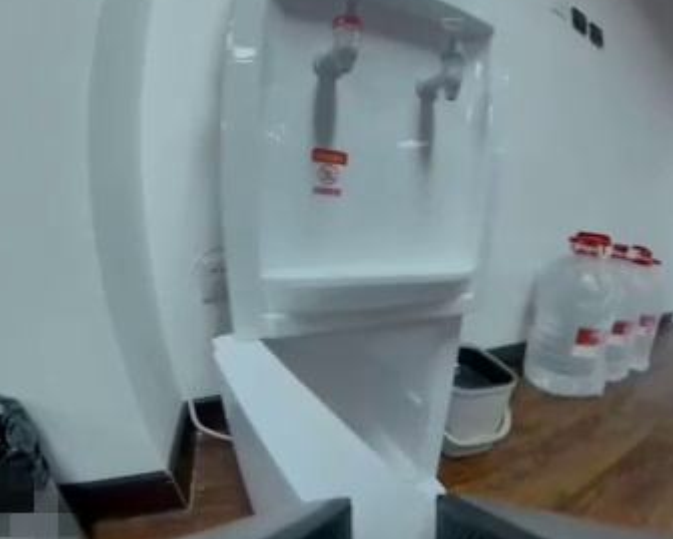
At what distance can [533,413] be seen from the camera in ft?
2.104

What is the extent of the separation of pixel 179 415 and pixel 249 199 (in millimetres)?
564

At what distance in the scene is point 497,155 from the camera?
318mm

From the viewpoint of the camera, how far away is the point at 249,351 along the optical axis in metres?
0.240

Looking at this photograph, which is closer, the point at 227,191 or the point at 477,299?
the point at 227,191

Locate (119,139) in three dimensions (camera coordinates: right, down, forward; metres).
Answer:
(-0.342, -0.221, 0.436)

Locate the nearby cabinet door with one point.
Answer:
(325,433)

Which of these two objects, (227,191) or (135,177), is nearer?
(227,191)

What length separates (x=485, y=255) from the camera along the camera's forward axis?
0.335 meters

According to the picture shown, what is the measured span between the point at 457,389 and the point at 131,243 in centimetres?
63.6

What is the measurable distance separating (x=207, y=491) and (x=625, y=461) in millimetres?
942

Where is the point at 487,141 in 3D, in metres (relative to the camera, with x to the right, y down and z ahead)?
(0.162, -0.150, 0.313)

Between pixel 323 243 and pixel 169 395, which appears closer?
pixel 323 243

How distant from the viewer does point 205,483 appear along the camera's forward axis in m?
0.469

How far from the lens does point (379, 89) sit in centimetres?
29.3

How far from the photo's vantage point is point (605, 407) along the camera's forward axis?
62.8cm

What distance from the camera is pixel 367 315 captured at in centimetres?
28.5

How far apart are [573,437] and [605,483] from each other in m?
0.160
